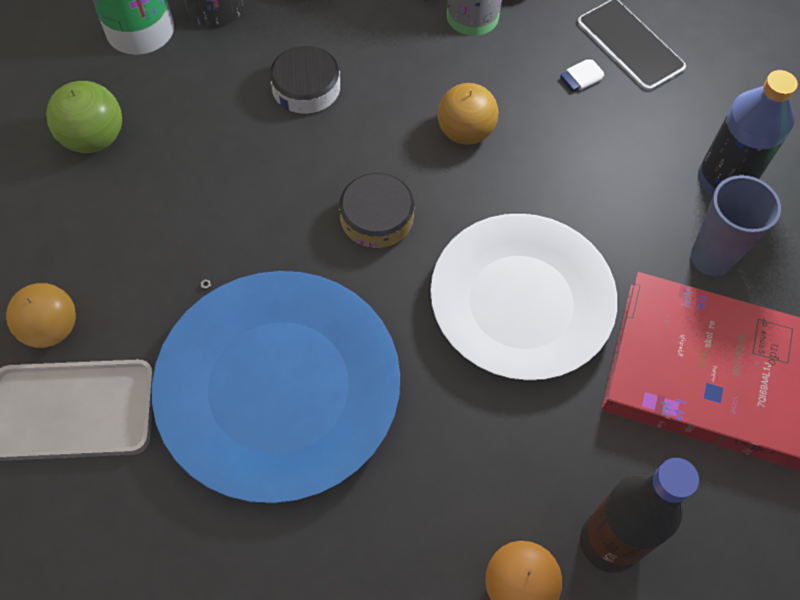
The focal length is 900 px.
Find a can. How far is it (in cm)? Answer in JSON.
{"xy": [305, 79], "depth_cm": 109.0}
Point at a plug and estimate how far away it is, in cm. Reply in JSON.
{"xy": [582, 75], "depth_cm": 112.8}
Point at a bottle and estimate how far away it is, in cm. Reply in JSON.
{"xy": [750, 132], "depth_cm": 95.4}
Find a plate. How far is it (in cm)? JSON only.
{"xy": [524, 296], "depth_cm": 99.5}
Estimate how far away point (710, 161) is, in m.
1.035
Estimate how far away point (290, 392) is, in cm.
94.1
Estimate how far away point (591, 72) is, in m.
1.130
